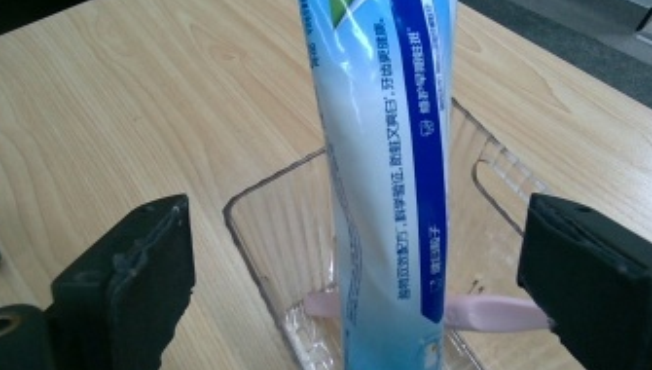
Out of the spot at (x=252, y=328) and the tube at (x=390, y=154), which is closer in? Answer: tube at (x=390, y=154)
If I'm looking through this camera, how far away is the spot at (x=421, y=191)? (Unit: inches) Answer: 4.9
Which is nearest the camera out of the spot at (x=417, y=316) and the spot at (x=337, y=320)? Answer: spot at (x=417, y=316)
